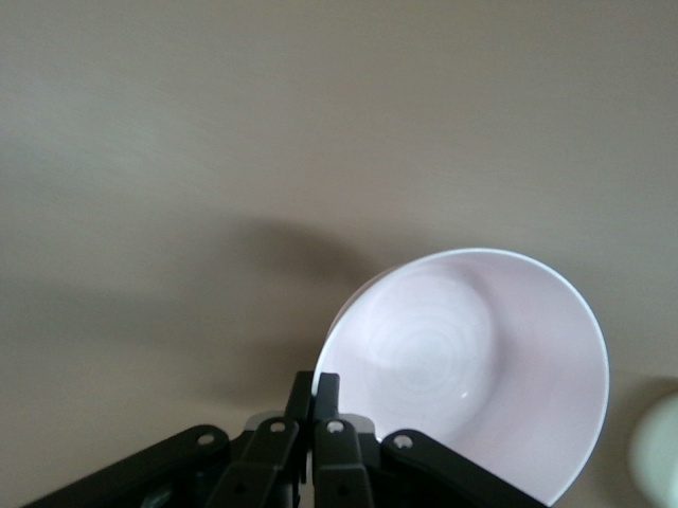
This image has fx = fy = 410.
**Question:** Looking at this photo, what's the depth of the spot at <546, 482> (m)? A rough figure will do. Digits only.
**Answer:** 0.16

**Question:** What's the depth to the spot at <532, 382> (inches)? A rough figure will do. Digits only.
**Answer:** 7

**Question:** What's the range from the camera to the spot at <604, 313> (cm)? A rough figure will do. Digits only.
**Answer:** 29

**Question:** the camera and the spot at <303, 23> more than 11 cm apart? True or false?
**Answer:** true

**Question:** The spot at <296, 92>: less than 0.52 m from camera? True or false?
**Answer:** true

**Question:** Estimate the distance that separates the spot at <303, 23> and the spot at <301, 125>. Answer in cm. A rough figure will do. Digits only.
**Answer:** 6

